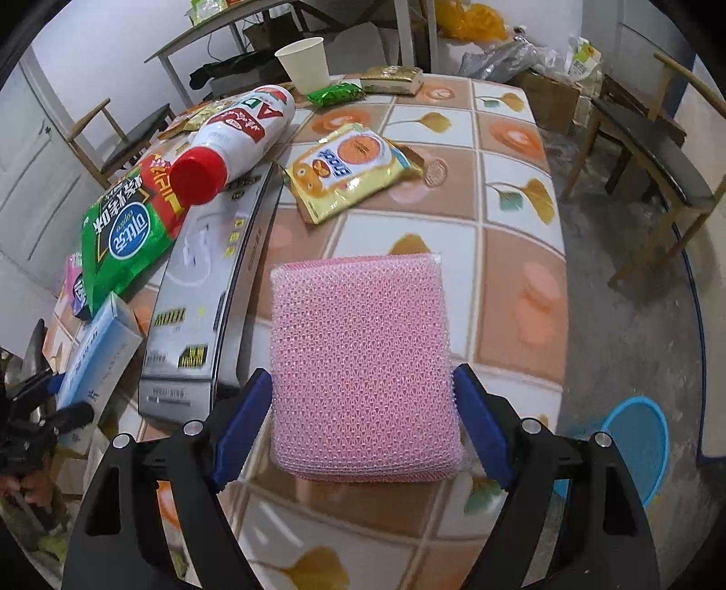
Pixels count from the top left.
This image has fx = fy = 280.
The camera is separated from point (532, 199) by 18.6 cm.
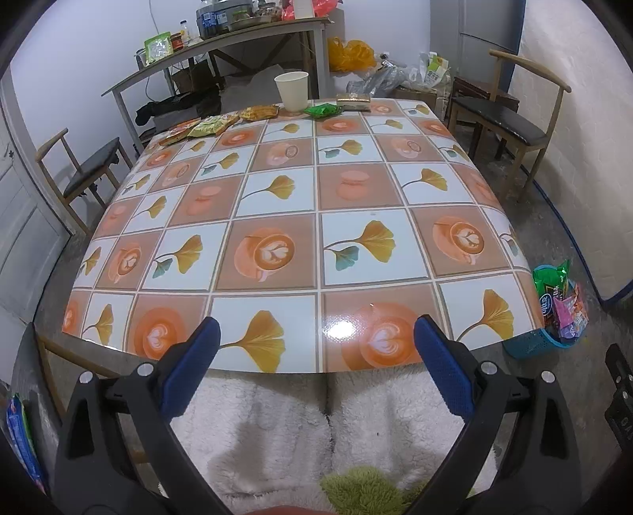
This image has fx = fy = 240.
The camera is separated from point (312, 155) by 34.4 cm.
